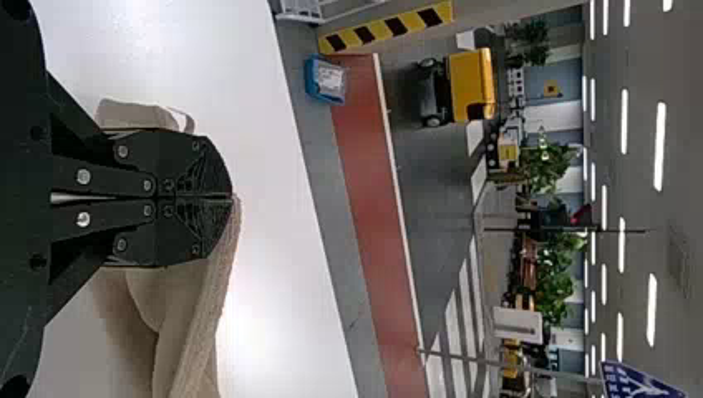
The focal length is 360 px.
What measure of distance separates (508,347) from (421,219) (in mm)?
5871

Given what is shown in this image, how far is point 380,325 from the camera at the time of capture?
9.321 ft

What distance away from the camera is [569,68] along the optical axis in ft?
40.104

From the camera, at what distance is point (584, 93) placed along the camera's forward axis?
12.056m

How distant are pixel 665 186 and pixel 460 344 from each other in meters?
3.675

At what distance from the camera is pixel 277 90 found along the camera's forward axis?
56.8 cm

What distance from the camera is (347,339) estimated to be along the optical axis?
7.738 feet

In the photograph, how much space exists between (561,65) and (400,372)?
42.382 ft

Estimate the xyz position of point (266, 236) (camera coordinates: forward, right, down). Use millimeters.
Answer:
(532, -127, 58)

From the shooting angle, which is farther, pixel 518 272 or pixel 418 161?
pixel 518 272

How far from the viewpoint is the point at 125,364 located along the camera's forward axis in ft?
1.124

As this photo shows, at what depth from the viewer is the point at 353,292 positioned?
2.462 metres

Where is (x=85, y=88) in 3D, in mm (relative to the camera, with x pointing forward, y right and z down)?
(327, -245, -100)

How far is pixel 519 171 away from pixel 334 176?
25.835 feet

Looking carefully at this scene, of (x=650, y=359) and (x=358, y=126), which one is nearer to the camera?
(x=358, y=126)

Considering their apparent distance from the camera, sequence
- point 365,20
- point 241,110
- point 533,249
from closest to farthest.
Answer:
point 241,110 < point 365,20 < point 533,249

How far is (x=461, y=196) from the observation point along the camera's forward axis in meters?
5.877
